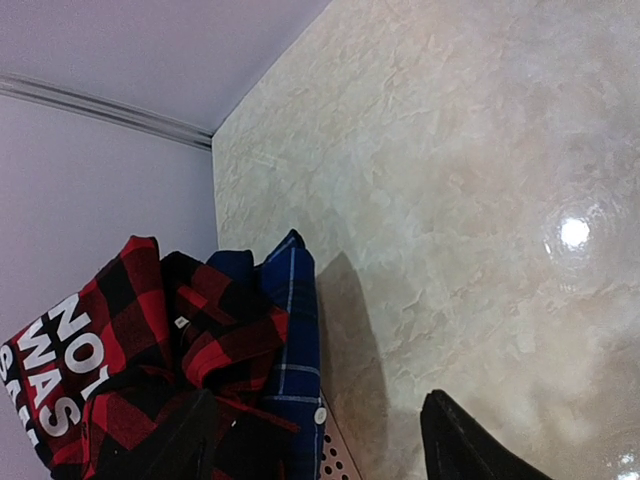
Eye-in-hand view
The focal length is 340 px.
which way do i move the gripper sideways to get away from the plaid shirt seen at (110, 329)?
A. left
B. right
Answer: B
Which way in the image, up or down, should the robot move the plaid shirt seen at (110, 329) to put it at the pinkish perforated basket seen at (336, 467)?
A. up
B. down
Answer: B
Given that the plaid shirt seen at (110, 329) won't move, must the pinkish perforated basket seen at (336, 467) go left or right to reach it?
A. left
B. right
Answer: A
